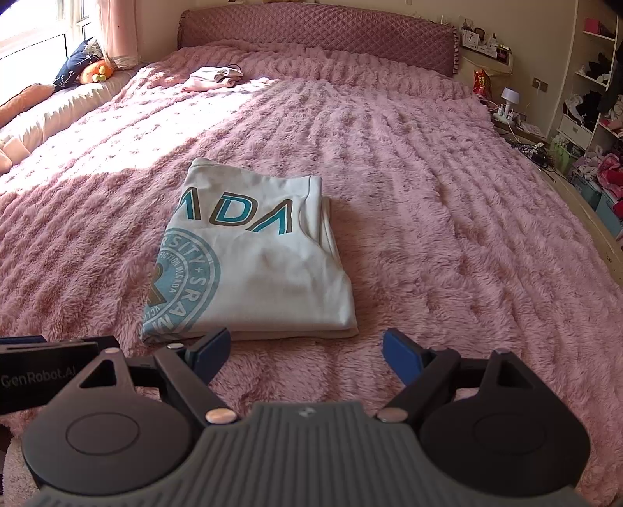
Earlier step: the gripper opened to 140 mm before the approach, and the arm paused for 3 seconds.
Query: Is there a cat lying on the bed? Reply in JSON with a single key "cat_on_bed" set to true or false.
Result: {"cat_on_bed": false}
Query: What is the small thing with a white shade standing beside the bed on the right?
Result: It is a small table lamp.
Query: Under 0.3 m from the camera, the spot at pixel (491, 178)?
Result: no
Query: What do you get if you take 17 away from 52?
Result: Taking 17 away from 52 leaves 35.
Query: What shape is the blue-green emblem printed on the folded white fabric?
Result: The emblem is round, though only part of it shows.
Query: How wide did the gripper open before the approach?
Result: The gripper opened to 140 mm.
